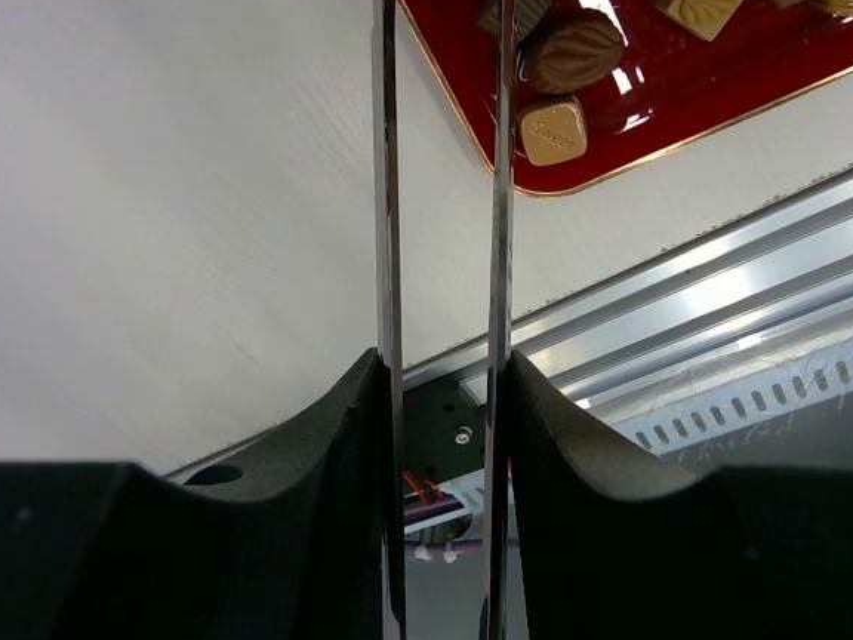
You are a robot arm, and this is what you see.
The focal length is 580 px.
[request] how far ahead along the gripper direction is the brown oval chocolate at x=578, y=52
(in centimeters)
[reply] The approach depth from the fingertips to the brown oval chocolate at x=578, y=52 is about 11.3 centimeters.
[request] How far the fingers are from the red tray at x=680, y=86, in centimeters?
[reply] The red tray lies roughly 15.2 centimeters from the fingertips.
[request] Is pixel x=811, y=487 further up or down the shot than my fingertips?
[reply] Pixel x=811, y=487 is further down in the shot.
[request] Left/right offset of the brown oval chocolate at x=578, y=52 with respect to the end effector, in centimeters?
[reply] Lining my fingers up with the brown oval chocolate at x=578, y=52 takes a sideways move of 4.7 centimeters right.
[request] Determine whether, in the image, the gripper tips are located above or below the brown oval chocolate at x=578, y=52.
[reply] The gripper tips appear below the brown oval chocolate at x=578, y=52 in the image.
